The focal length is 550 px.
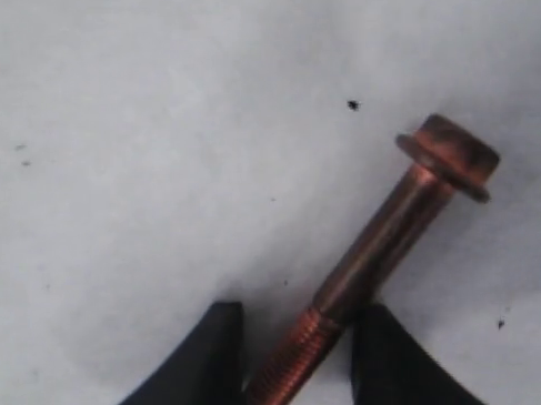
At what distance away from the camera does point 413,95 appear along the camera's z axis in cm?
10.3

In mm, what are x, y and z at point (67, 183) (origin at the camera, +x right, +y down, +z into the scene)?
(-39, -4, 107)

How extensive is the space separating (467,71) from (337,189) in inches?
1.30

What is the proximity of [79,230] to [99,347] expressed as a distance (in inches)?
1.00

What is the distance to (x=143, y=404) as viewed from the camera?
7.8 centimetres

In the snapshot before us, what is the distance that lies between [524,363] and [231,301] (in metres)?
0.065

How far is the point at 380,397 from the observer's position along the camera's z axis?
0.300ft

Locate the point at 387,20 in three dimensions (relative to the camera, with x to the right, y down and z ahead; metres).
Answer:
(0.021, -0.033, 0.099)

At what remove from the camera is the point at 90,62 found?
0.102 metres

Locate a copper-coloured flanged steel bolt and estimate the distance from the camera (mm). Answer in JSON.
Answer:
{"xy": [382, 257], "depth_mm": 104}

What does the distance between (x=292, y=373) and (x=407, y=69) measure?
6.4cm

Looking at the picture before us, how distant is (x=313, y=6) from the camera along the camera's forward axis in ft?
0.324

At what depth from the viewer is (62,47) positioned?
0.332 ft

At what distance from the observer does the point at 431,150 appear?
97 mm

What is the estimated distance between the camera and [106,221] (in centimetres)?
10.9
